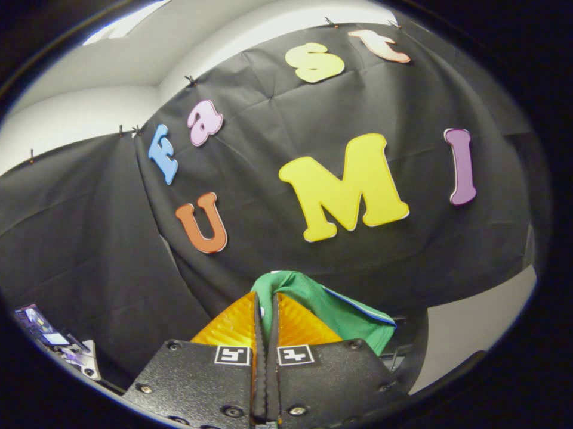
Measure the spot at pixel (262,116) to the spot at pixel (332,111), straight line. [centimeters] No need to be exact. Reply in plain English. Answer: The Euclidean distance from the spot at pixel (262,116) to the spot at pixel (332,111) measures 24 cm.
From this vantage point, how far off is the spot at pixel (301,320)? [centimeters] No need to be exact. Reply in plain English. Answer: In camera coordinates, the spot at pixel (301,320) has a depth of 10 cm.
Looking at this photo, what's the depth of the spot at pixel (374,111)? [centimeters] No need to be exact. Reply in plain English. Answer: Seen from the camera, the spot at pixel (374,111) lies at a depth of 45 cm.
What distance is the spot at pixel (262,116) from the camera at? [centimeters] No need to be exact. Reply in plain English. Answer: The spot at pixel (262,116) sits 57 cm from the camera.
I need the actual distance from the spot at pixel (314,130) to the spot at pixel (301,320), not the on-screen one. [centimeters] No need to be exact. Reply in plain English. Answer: The spot at pixel (301,320) lies at a distance from the spot at pixel (314,130) of about 58 cm.
